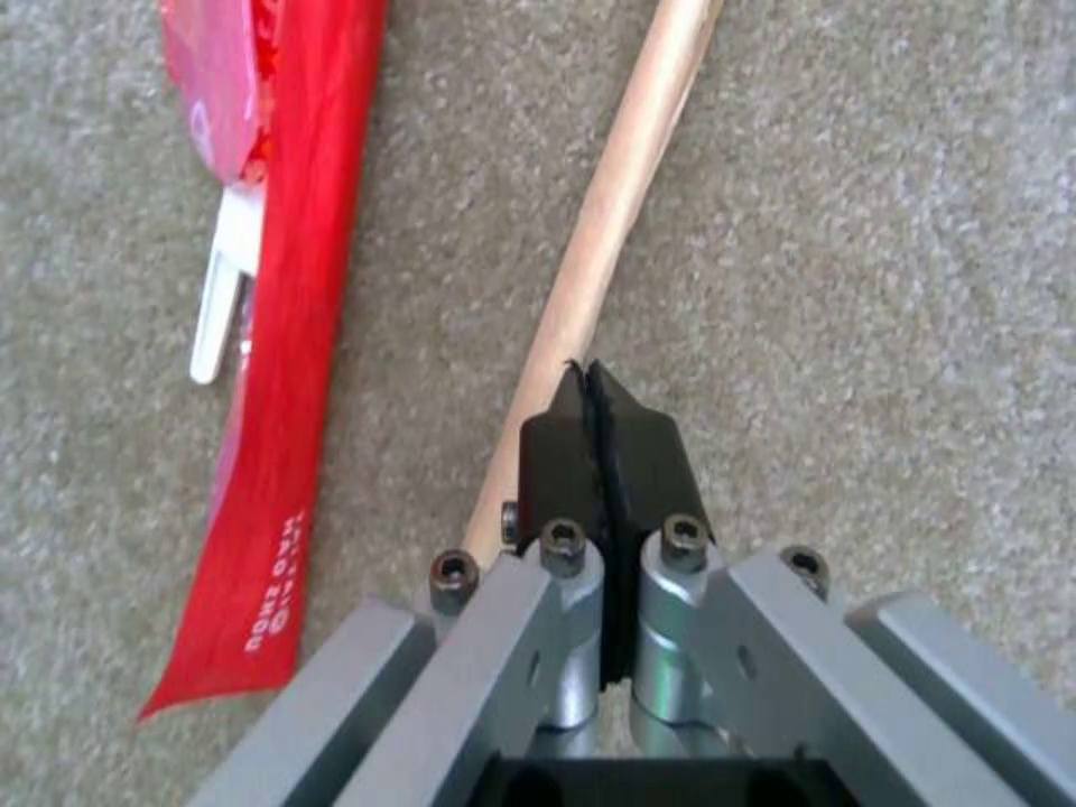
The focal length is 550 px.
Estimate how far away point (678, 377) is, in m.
0.173
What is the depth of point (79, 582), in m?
0.187
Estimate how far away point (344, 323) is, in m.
0.175
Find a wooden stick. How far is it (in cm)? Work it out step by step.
Pixel: (678, 37)
Opposite edges: (560, 267), (607, 285)
Size in the image = sqrt((607 - 560)^2 + (285 - 267)^2) = 50 px
Actual size ≈ 1.4 cm
Distance from the camera = focal length * actual size / size in the image = 550 * 1.4 / 50 = 15.4 cm
